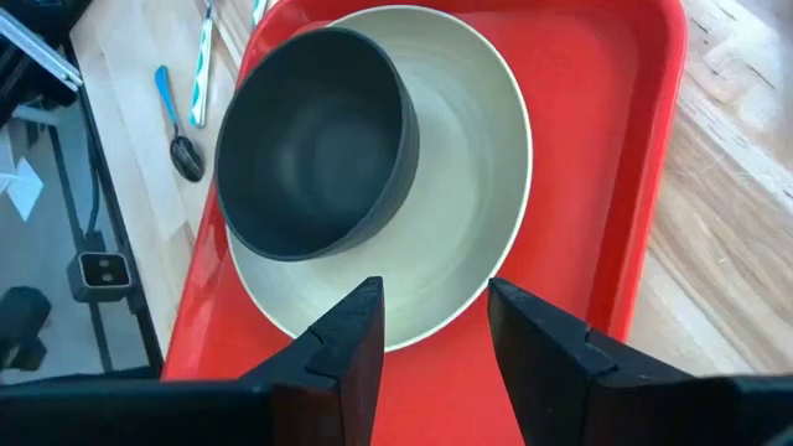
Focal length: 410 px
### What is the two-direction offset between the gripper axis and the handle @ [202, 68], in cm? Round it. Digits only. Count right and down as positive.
[-23, -6]

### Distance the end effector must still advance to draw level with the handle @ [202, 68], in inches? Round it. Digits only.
14

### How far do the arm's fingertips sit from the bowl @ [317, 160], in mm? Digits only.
232

